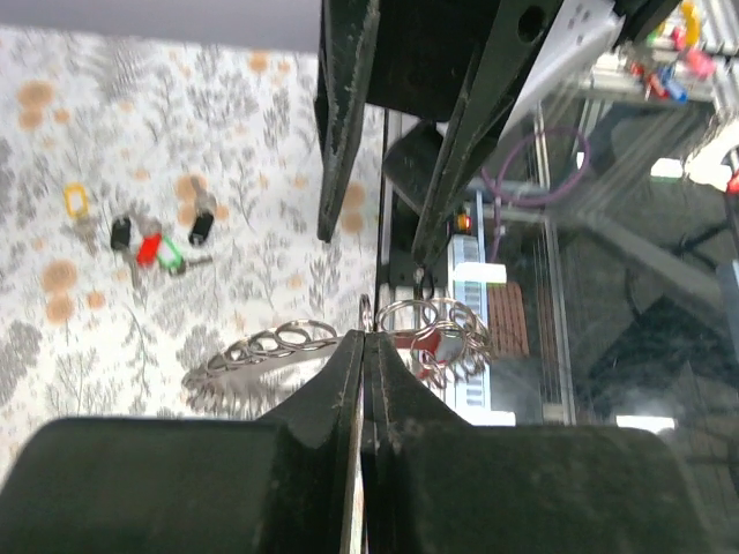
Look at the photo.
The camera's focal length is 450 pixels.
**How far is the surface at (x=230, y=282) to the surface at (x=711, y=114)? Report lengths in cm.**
Just about 75.8cm.

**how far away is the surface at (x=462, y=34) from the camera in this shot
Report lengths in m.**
Close to 0.166m.

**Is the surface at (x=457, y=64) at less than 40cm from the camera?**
yes

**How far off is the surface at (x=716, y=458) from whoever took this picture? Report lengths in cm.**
About 49.5cm from the camera.

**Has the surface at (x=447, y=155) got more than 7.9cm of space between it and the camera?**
yes

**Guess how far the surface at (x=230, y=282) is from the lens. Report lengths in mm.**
About 526mm from the camera.

